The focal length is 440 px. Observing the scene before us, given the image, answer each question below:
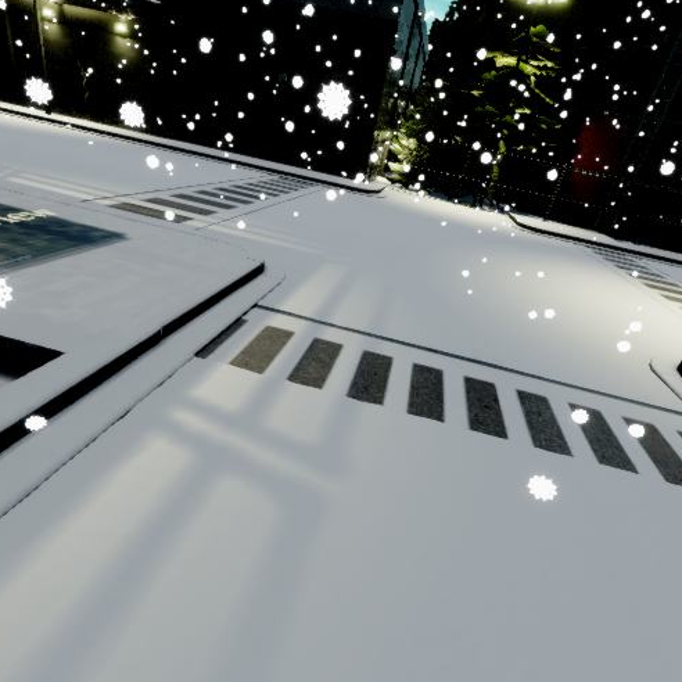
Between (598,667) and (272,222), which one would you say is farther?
(272,222)

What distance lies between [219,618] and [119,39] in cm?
3243

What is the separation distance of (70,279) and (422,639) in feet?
18.7

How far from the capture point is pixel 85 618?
2254 millimetres

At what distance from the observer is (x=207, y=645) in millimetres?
2240

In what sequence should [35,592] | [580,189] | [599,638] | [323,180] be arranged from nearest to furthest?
[35,592] < [599,638] < [323,180] < [580,189]

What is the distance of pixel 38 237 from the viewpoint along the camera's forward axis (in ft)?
22.8

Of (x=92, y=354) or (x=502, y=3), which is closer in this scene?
(x=92, y=354)

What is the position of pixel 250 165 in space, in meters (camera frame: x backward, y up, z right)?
(-23.66, 8.83, -4.64)

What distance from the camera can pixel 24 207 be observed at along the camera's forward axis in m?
8.34

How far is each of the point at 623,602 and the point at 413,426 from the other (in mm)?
2220

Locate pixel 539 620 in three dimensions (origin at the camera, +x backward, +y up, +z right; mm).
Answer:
(-2749, -1838, 1306)

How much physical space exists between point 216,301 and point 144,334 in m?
1.79

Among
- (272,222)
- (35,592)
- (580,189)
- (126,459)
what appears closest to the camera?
(35,592)

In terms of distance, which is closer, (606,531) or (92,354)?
(606,531)

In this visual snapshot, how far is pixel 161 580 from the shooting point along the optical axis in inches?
99.4

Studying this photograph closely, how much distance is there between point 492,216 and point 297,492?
24.5m

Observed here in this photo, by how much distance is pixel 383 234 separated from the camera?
14203 millimetres

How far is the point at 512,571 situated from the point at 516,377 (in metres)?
3.63

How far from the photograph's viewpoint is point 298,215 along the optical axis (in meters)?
14.5

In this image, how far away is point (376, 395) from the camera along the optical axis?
5079 mm

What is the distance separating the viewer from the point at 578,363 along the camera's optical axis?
23.6 ft

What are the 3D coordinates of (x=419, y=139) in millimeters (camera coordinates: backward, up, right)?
(-29275, 12503, 4945)
